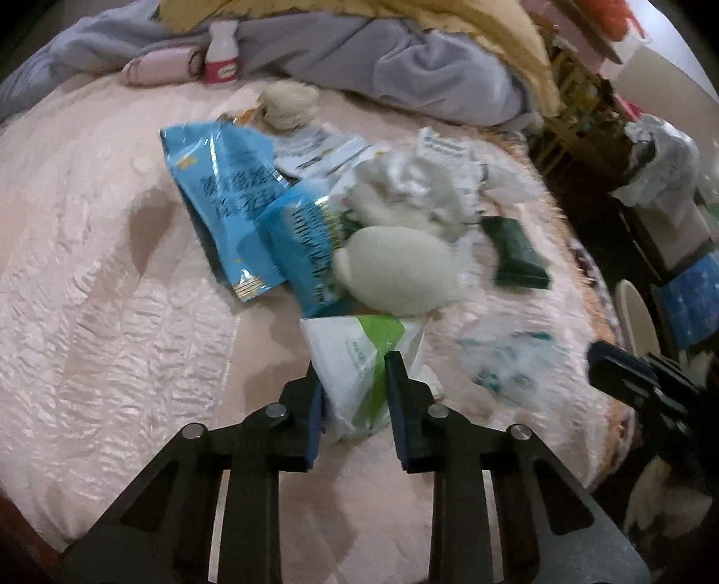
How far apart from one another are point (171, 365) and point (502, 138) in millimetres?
475

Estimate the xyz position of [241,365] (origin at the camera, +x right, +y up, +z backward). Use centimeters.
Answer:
(-5.7, -3.6, -12.7)

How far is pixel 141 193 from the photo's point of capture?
0.154 metres

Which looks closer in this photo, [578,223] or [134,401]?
[134,401]

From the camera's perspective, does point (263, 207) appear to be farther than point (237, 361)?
Yes

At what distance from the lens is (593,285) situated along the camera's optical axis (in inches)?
9.45

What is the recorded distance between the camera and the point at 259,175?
15.0 cm

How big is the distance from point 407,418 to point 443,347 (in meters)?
0.091

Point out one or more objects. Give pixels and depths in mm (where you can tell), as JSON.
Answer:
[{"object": "dark green box", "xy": [517, 252], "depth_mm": 194}, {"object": "white round wad", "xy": [396, 274], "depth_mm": 125}, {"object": "pink bedspread", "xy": [113, 279]}, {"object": "clear crumpled wrapper", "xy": [508, 360]}]

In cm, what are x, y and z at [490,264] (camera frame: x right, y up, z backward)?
(11.2, 2.4, -21.0)

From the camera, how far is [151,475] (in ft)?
0.148

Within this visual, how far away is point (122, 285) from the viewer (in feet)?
0.406

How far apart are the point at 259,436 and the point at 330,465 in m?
0.062

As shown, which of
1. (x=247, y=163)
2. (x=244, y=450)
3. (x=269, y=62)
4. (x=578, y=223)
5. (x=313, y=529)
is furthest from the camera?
(x=578, y=223)

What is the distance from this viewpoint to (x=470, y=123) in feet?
1.050

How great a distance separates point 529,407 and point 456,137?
0.326m

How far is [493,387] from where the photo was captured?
0.150 meters

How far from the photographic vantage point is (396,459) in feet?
0.391
